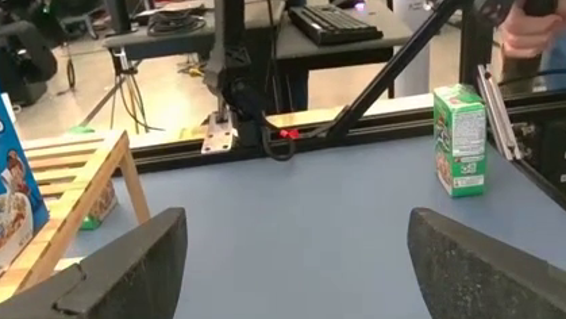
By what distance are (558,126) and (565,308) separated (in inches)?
29.98

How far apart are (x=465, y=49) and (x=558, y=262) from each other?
348mm

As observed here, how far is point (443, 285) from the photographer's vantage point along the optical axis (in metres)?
0.092

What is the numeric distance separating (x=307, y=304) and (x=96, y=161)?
9.43 inches

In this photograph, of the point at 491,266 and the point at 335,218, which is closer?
the point at 491,266

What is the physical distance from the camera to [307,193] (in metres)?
0.604

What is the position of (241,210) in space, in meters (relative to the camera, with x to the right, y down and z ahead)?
(-0.057, 0.067, 0.584)

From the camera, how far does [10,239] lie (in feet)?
0.842

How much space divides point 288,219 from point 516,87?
0.527m

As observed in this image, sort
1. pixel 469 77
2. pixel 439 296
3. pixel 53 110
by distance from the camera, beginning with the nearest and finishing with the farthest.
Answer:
pixel 439 296
pixel 469 77
pixel 53 110

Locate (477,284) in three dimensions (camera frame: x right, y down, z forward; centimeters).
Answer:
(3.5, 2.2, 8.0)

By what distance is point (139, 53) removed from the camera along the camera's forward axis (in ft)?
3.538

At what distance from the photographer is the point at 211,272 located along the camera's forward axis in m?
0.484

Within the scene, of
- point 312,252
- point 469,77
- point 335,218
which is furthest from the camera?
point 469,77

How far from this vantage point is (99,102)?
11.599ft

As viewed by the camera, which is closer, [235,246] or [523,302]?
[523,302]

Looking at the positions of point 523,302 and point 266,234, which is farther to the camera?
point 266,234

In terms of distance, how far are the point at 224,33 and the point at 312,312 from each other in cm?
40.5

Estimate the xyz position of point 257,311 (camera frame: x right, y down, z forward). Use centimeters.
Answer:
(-2.6, 14.8, 42.8)

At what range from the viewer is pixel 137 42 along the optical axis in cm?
105.9

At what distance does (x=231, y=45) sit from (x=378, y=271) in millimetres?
379

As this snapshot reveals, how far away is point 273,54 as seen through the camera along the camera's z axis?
106.5 centimetres

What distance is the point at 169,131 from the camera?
0.824m
